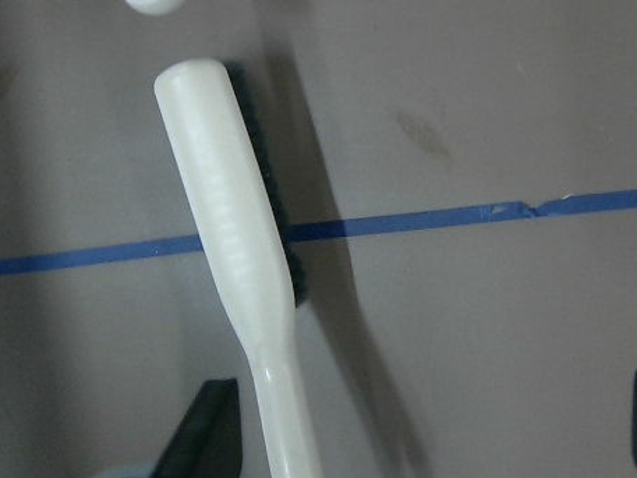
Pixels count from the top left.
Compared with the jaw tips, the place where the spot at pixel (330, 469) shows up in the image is lower.
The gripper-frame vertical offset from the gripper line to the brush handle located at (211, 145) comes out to 4 centimetres up.
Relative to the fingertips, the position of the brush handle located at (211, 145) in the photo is higher.
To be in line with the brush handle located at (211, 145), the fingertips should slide 10 centimetres left.
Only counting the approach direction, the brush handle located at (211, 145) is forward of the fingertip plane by 17 centimetres.
